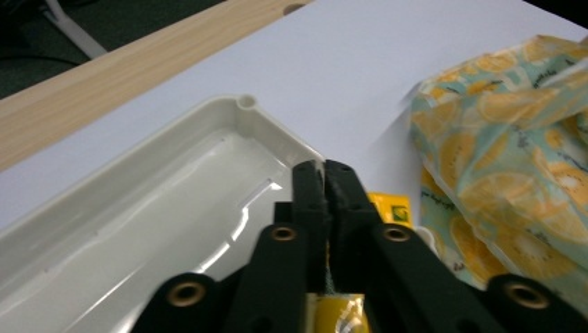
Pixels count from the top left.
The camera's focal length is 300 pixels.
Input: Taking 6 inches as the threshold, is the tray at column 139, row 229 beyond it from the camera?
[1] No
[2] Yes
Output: 2
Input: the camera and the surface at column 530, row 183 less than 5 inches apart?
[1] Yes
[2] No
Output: 2
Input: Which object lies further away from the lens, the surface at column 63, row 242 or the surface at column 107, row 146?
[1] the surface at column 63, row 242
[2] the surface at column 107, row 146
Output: 2
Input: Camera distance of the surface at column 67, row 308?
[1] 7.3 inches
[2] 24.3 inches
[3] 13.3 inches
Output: 1
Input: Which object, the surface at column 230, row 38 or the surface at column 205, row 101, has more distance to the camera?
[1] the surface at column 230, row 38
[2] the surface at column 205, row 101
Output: 1
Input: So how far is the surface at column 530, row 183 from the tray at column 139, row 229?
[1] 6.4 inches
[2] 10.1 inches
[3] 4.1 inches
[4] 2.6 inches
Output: 2
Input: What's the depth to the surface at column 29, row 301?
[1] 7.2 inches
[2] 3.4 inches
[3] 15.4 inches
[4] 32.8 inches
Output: 1
